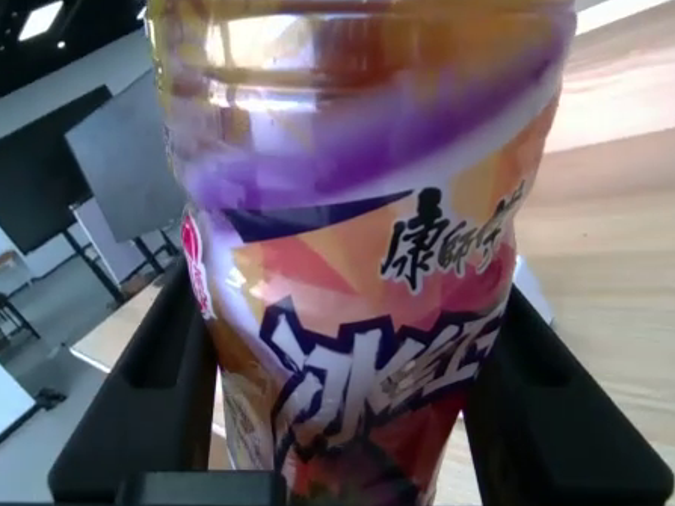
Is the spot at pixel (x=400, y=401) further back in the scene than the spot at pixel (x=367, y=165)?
Yes.
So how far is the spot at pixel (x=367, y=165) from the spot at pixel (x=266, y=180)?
1.3 cm
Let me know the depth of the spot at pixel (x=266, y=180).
Somewhere near 6.4 cm.
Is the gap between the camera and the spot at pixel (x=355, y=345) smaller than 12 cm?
Yes.
